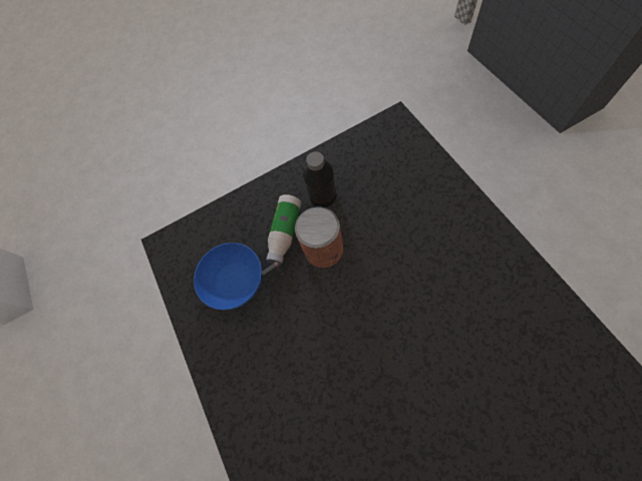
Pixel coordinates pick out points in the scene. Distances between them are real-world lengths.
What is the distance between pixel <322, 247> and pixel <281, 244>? 11.3 cm
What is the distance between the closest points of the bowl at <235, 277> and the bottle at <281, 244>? 1.2 cm
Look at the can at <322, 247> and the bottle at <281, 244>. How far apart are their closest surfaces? 2.4 cm
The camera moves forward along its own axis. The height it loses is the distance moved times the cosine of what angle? 24°
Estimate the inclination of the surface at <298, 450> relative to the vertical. 90°
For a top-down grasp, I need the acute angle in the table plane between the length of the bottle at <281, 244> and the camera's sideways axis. 78°
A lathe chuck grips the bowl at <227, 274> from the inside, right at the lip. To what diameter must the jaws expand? 12.2 cm
